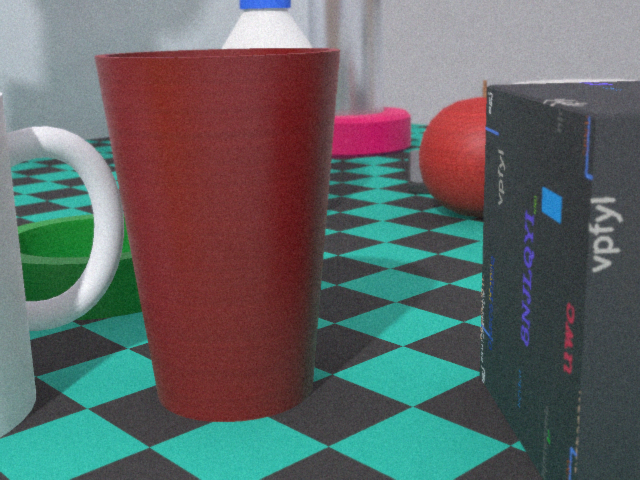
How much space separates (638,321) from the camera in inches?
7.44

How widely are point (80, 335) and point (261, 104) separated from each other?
151mm

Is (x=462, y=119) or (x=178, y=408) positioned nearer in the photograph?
(x=178, y=408)

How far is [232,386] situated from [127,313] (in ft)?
0.38

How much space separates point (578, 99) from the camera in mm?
210

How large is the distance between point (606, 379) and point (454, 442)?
0.06m

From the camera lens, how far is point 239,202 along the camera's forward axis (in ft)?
0.78

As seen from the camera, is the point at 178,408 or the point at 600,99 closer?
the point at 600,99

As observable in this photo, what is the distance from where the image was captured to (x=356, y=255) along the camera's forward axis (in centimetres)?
44.0

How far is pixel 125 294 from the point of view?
356 mm

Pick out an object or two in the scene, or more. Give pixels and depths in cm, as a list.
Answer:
- cup (225, 217): 23.7 cm

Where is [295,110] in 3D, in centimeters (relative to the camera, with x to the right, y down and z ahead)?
(-0.7, -3.6, 23.6)

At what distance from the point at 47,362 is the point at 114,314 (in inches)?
1.98

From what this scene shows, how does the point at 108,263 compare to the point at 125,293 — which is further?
the point at 125,293

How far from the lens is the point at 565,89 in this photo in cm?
23.9

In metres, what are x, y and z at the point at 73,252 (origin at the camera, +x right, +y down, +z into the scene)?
(-0.123, 0.006, 0.429)

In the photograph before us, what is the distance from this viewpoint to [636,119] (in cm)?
17.8

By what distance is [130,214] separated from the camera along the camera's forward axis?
0.25 meters
